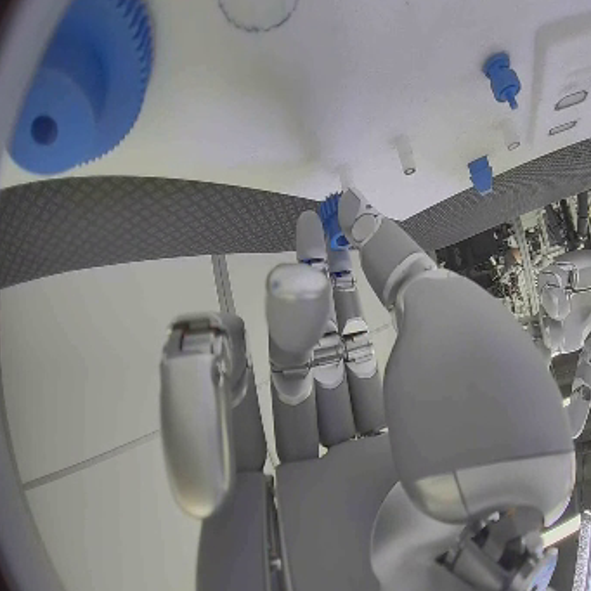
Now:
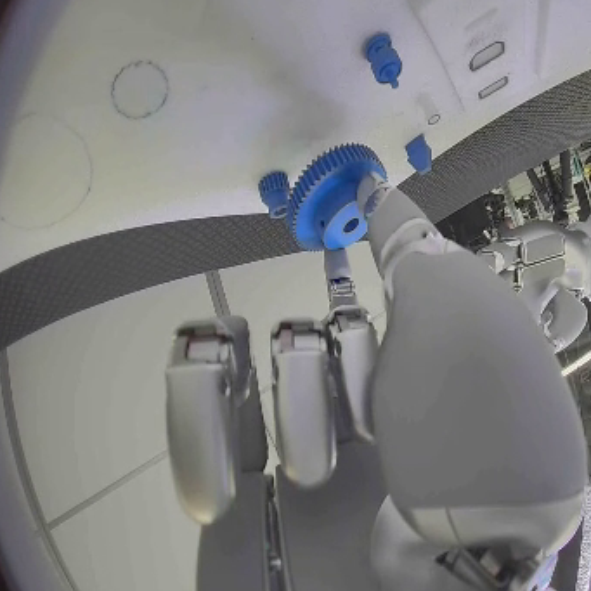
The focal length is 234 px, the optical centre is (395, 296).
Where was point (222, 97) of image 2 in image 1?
[349, 52]
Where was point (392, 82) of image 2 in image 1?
[511, 102]
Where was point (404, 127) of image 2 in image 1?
[477, 146]
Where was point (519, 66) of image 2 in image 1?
[588, 114]
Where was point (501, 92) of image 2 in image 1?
[567, 133]
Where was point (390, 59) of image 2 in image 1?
[512, 81]
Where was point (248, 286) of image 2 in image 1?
[256, 278]
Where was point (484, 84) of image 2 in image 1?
[558, 123]
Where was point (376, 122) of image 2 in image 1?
[461, 135]
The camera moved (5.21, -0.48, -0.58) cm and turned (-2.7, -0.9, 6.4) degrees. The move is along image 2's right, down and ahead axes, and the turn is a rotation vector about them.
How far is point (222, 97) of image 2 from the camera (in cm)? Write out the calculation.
Same point in image 1: (349, 52)
Lens distortion: too large to triangulate
Depth ~ 7.3 cm
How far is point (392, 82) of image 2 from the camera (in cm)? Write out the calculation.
Same point in image 1: (511, 102)
Lens distortion: too large to triangulate
Depth ~ 9.3 cm
